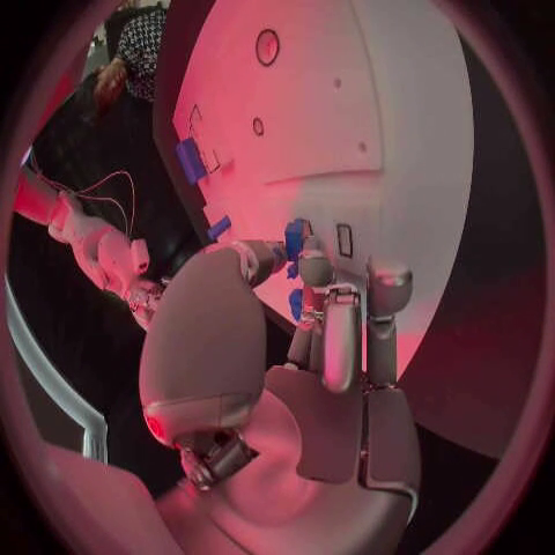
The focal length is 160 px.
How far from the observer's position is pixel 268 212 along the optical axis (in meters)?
0.165

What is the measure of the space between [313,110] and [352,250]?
8.4 cm

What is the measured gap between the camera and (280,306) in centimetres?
32.9

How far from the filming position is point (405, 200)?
71 millimetres

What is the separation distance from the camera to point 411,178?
2.46 inches

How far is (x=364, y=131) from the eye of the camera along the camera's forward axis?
2.50 inches

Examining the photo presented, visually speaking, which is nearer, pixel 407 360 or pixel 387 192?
pixel 387 192

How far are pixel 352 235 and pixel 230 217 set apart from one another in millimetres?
189

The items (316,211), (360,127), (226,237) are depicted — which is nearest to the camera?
(360,127)

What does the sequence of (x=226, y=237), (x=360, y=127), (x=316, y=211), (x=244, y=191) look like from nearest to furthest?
(x=360, y=127)
(x=316, y=211)
(x=244, y=191)
(x=226, y=237)

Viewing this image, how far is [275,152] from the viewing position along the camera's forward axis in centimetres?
11.1

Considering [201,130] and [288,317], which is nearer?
[201,130]

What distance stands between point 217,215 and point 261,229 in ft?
0.414

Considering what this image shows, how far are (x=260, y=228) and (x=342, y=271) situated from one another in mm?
112

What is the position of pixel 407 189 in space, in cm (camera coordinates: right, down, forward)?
(7.4, -4.0, 6.7)

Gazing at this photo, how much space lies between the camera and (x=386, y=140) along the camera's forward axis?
0.061 m

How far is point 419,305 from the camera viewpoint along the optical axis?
96mm

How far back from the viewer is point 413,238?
0.078m

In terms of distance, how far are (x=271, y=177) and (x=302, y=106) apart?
0.197 feet

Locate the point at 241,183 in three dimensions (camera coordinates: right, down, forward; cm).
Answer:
(-4.5, -8.9, 17.1)

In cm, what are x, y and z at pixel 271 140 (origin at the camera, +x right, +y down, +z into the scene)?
(-0.6, -8.7, 10.8)

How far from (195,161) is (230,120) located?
11.3 cm
